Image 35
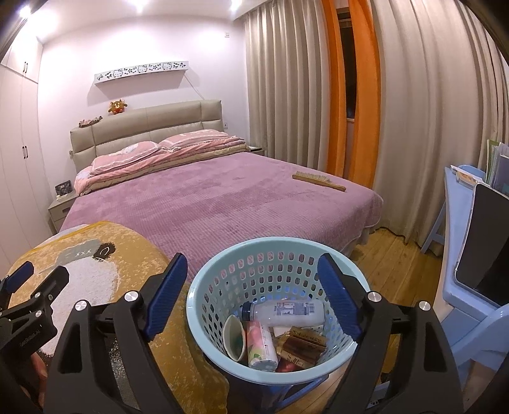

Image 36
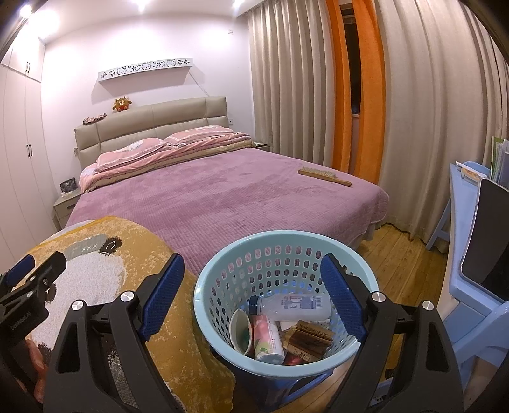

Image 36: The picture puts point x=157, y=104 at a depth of 1.84m.
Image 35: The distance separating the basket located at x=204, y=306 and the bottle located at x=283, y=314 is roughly 0.16m.
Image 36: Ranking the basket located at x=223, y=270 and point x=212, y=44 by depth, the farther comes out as point x=212, y=44.
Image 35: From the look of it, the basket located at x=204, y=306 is 0.26m from the camera.
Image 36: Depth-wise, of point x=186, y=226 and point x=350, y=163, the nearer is point x=186, y=226.
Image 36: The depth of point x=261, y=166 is 1.35m.
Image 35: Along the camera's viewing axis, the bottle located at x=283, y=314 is 0.34m out.
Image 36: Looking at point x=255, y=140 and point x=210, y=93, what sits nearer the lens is point x=210, y=93.
